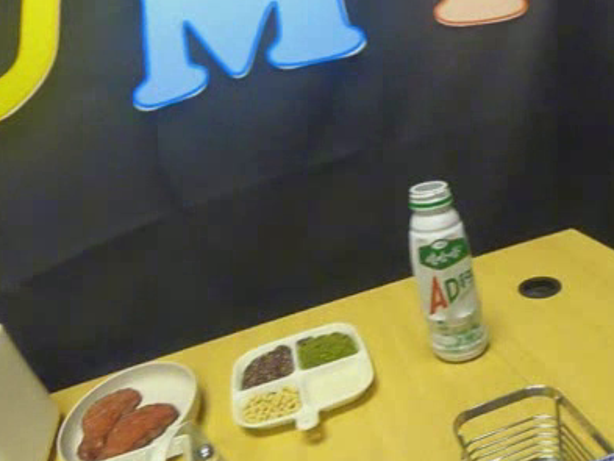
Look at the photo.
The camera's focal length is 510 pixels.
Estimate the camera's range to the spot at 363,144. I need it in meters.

The spot at 363,144 sits 0.803 m from the camera.

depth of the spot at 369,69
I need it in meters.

From the lens, the spot at 369,69 is about 0.779 m away.

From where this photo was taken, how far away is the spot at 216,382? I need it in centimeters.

Measured from the camera, the spot at 216,382 is 60.1 cm away.

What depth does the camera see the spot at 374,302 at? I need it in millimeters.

The spot at 374,302 appears at a camera distance of 701 mm.

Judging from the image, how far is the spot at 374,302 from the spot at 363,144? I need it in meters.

Measured point to point, the spot at 374,302 and the spot at 363,144 are 0.286 m apart.

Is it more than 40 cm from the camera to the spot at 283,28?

yes

